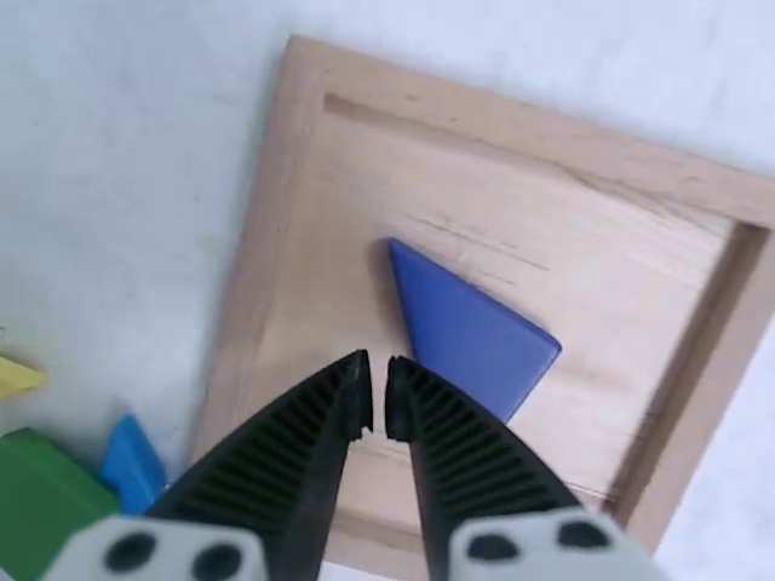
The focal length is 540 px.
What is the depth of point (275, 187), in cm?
12.8
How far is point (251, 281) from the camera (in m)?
0.133
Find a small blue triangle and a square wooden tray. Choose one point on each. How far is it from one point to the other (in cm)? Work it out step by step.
Small blue triangle: at (466, 338), depth ≈ 13.3 cm
Square wooden tray: at (631, 245), depth ≈ 13.3 cm
Difference across the image ≈ 4.6 cm
Depth difference = 13.3 - 13.3 = 0.0 cm
Total distance = sqrt(difference across the image^2 + depth difference^2) = sqrt(4.6^2 + 0.0^2) = 4.6 cm
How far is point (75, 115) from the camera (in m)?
0.124
